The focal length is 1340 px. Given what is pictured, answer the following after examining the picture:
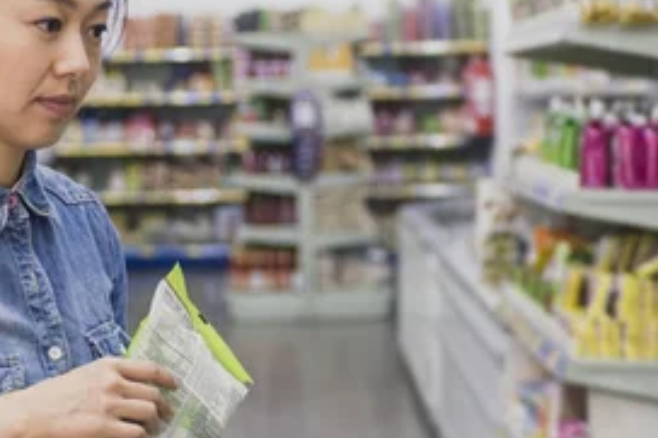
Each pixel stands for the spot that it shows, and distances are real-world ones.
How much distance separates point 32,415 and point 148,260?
39.2 feet

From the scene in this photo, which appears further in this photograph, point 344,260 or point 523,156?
point 344,260

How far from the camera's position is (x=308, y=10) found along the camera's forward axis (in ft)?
33.0

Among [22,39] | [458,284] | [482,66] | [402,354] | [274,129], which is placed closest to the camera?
[22,39]

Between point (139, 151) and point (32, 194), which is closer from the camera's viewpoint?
point (32, 194)

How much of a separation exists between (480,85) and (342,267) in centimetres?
243

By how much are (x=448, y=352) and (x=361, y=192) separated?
4097mm

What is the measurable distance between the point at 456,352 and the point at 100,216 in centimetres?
399

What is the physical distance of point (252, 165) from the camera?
10.1 meters

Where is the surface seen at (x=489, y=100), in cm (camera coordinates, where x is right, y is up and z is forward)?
(135, 100, 1137)

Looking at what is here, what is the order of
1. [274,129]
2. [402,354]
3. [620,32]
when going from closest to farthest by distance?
[620,32]
[402,354]
[274,129]

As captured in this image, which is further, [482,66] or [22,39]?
[482,66]

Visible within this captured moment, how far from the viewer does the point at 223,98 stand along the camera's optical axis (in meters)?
12.5

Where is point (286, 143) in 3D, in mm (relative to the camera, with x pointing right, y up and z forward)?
(-344, 608, 10841)

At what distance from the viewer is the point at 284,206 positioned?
9.95m

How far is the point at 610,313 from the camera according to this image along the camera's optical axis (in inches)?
122

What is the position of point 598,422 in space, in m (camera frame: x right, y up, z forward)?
(0.60, -0.45, 3.05)

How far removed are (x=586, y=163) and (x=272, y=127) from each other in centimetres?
687

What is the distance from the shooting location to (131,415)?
4.32 ft

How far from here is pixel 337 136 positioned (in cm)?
991

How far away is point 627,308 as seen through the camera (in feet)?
10.0

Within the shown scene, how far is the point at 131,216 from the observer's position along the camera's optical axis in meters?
13.2

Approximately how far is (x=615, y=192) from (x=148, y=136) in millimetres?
9933
